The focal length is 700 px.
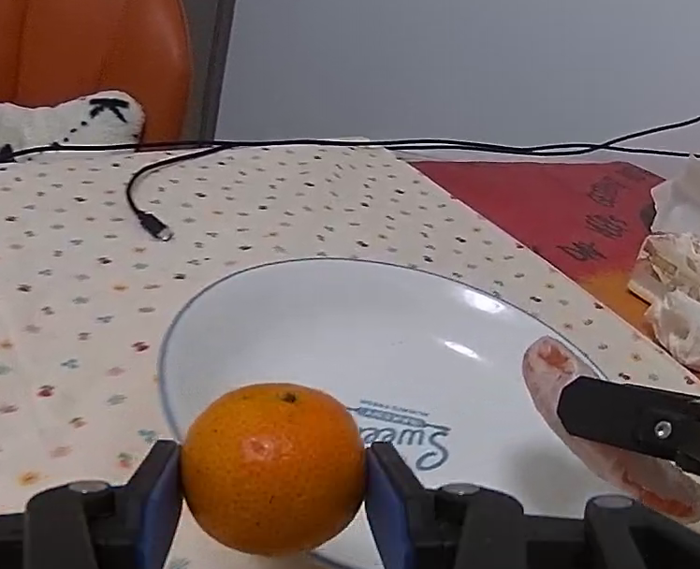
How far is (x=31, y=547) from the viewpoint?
79mm

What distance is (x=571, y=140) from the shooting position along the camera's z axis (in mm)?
1067

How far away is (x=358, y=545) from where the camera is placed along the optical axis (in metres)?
0.246

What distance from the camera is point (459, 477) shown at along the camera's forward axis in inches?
11.52

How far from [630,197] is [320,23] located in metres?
0.975

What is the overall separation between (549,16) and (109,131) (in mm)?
723

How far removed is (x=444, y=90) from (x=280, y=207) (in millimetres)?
852

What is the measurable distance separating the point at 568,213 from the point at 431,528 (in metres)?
0.601

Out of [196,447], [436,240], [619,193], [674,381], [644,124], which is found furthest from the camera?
[644,124]

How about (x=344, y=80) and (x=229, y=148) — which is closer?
(x=229, y=148)

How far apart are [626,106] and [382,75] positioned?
1.868 ft

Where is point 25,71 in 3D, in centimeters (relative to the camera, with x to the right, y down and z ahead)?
(-43.1, -29.1, 83.7)

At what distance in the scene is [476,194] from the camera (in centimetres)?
64.6

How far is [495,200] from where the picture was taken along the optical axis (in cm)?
64.3

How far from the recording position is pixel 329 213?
1.704 ft

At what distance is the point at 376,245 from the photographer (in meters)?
0.493

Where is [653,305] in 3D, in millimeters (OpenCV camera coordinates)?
(221, 15, 473)

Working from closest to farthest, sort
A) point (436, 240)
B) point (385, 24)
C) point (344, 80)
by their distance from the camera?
point (436, 240) → point (385, 24) → point (344, 80)

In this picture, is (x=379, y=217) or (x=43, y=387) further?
(x=379, y=217)

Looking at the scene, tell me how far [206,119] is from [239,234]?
1.579m

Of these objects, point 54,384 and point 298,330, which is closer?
point 54,384

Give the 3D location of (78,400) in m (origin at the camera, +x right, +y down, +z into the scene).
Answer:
(-0.118, 0.051, 0.286)

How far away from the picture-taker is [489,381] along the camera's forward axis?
1.147 ft
